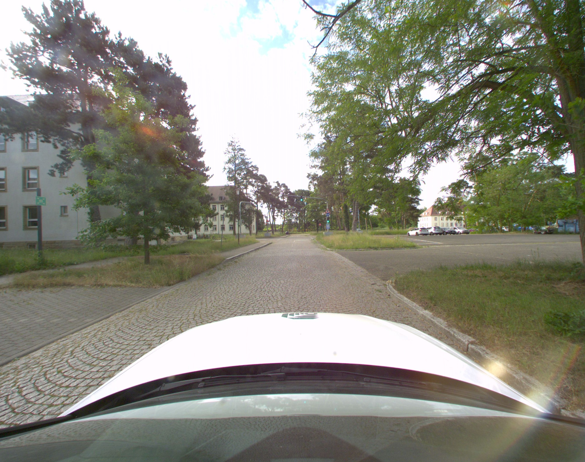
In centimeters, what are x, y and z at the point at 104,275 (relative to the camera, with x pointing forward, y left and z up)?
(751, 659, -156)

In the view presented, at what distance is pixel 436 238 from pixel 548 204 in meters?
25.1

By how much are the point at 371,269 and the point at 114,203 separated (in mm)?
11557

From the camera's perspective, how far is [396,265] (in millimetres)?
8897

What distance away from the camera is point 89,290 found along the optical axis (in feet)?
21.0

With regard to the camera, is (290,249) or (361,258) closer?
(361,258)

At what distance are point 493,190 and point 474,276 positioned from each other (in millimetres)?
41039

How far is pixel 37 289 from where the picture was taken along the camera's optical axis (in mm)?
6384

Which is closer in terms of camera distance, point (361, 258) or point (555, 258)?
point (555, 258)

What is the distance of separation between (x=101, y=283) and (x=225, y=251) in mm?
9187

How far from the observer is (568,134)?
7.77 ft

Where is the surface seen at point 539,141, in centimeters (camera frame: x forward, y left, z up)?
(257, -286, 102)

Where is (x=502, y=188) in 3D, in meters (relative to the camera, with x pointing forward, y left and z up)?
(31.34, -29.44, 5.79)

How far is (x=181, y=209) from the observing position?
10956 millimetres

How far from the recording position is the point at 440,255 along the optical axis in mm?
11355

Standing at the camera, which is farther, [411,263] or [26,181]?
[26,181]

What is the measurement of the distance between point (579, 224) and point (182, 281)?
9.96 m

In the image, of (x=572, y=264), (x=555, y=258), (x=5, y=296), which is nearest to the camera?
(x=572, y=264)

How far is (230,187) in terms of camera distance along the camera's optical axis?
49379mm

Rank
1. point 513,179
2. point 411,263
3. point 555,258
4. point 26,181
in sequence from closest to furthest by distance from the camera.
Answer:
point 555,258
point 411,263
point 26,181
point 513,179

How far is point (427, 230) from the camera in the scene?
124 ft

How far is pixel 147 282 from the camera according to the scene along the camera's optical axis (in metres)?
6.95

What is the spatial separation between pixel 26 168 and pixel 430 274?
31781 millimetres
